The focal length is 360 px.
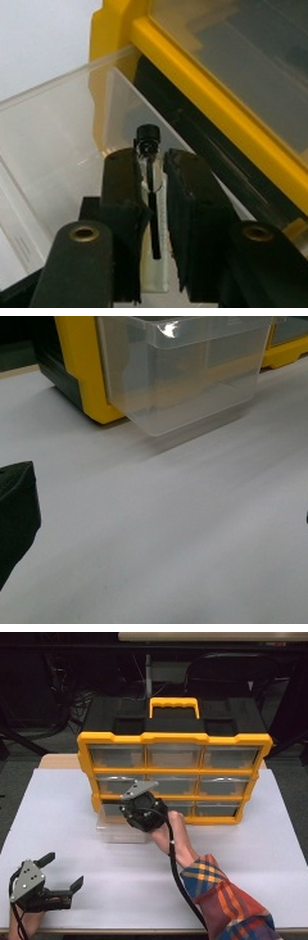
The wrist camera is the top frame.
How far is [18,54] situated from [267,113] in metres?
0.24

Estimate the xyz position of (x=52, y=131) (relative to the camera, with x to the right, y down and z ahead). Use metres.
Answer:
(-0.053, -0.012, 0.181)

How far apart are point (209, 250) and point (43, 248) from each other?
6.3cm

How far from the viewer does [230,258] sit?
0.229 ft

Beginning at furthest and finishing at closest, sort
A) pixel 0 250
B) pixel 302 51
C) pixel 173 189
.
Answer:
pixel 0 250
pixel 302 51
pixel 173 189

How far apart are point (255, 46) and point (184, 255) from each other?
0.269 feet

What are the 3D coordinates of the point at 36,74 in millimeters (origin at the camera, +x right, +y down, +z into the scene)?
(-100, -68, 294)

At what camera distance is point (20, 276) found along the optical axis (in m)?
0.20

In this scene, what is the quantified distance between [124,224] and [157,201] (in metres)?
0.02

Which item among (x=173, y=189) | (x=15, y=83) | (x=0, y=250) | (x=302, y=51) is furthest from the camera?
(x=15, y=83)

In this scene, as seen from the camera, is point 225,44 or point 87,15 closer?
point 225,44

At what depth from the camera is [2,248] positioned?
21.2 centimetres

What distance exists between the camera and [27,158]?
0.18 metres

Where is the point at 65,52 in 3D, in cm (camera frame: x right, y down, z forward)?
(-8.0, -9.1, 31.4)

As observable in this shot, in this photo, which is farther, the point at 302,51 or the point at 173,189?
the point at 302,51

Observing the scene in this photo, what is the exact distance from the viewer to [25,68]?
0.965 ft

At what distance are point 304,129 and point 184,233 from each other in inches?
2.77

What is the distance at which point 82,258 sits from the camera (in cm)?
6.1

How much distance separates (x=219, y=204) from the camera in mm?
76

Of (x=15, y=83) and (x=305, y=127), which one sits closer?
(x=305, y=127)

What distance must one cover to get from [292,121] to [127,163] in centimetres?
6.7

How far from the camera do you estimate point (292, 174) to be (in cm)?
13.3

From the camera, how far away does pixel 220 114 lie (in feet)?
0.48
